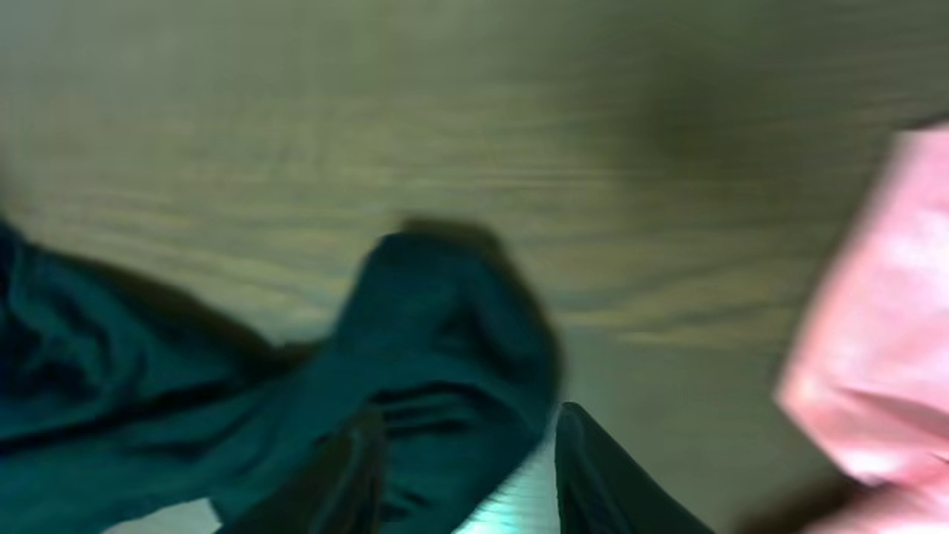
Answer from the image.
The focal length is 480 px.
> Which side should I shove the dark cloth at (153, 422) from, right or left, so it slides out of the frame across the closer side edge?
Right.
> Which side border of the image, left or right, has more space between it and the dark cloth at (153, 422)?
Right.
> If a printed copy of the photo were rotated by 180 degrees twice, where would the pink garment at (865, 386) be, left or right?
Right.
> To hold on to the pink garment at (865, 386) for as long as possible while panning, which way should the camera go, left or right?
Right.
